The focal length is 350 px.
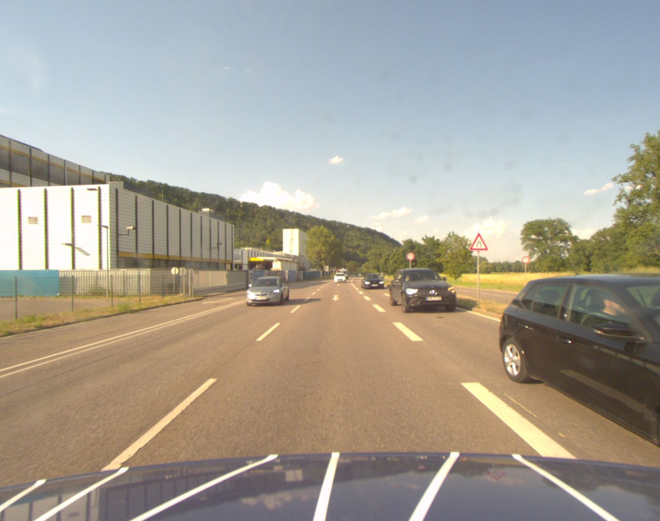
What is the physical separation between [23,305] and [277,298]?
16385mm

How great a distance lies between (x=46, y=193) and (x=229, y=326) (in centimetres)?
2941

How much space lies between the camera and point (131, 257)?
1274 inches

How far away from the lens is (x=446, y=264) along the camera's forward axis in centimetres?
6435

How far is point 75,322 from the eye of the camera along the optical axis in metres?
12.7

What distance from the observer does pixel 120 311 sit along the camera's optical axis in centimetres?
1539

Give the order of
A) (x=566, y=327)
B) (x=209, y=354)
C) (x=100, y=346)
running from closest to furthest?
(x=566, y=327), (x=209, y=354), (x=100, y=346)

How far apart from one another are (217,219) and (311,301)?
34100 mm

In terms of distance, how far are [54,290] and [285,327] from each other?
23.4 meters

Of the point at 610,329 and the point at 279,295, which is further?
the point at 279,295

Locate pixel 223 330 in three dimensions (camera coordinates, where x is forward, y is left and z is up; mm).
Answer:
(10789, 3309, -2158)

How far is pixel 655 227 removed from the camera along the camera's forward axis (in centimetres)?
7566

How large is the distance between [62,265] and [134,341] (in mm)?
27649

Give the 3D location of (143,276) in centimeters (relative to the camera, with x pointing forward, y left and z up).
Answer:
(2662, 1402, -129)

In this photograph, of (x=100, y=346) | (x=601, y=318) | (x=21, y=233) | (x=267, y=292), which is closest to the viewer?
(x=601, y=318)

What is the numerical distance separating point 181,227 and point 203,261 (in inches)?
251

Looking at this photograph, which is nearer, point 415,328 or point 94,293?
point 415,328

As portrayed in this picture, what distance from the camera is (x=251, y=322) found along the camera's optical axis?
12.3 metres

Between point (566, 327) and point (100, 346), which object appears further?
point (100, 346)

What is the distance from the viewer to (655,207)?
77103 millimetres

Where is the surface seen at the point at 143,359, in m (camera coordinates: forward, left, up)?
(7.22, 3.85, -2.06)

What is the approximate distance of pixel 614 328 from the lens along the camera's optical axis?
157 inches

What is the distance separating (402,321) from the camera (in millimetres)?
11506
